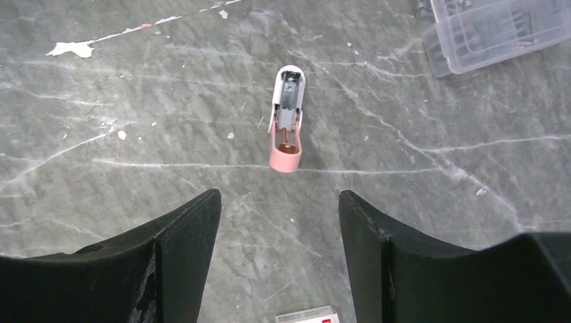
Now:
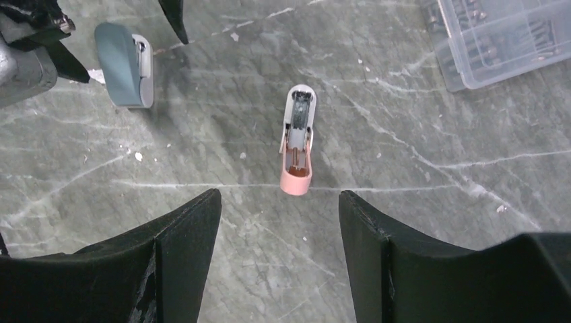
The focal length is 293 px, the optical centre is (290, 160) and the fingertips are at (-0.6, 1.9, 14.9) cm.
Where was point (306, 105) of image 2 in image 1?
[295, 86]
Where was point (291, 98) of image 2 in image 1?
[281, 78]
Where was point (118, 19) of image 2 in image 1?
out of view
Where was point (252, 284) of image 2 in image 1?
[238, 266]
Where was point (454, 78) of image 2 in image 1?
[439, 64]
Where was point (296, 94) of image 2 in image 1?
[285, 74]
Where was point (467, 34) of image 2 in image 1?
[454, 19]
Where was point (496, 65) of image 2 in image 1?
[480, 51]
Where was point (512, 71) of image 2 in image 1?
[494, 58]
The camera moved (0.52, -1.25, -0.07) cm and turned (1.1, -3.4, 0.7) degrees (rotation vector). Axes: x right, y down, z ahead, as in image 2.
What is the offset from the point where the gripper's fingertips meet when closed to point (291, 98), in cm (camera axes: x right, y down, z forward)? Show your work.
Match in image 1: (281, 78)
Lens distortion: small
With the camera's turn undone = (281, 78) rotated by (-1.1, 3.4, -0.7) degrees = (297, 84)
Parallax in y = 84 - 98 = -14 px
Pixels from centre = 84 - 160 = -76 px
Depth = (focal length * move down - pixels from centre * move ahead) / parallax = (293 * (-1.25) - (-76) * (-0.07)) / (-14) = (-366.25 - 5.32) / (-14) = -371.57 / (-14) = 26.5 cm
Right of the camera = (x - centre x) * depth / focal length = (291 - 290) * 26.5 / 293 = 0.1 cm
Down from the camera = (y - centre y) * depth / focal length = (98 - 160) * 26.5 / 293 = -5.6 cm
From the fingertips = (right, down, depth) - fingertips = (0.1, -5.6, 26.5) - (-0.6, 1.9, 14.9) = (0.7, -7.5, 11.6) cm
Is that point where the fingertips would close? no
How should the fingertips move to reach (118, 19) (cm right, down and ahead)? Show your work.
Match in image 1: out of view, so can't triangulate
Depth by eye ~ 26.5 cm
Right of the camera ~ -15.8 cm
Down from the camera ~ -12.9 cm
From the fingertips = (right, down, depth) - fingertips = (-15.8, -12.9, 26.5) - (-0.6, 1.9, 14.9) = (-15.2, -14.8, 11.6) cm
Is that point where the fingertips would close? no
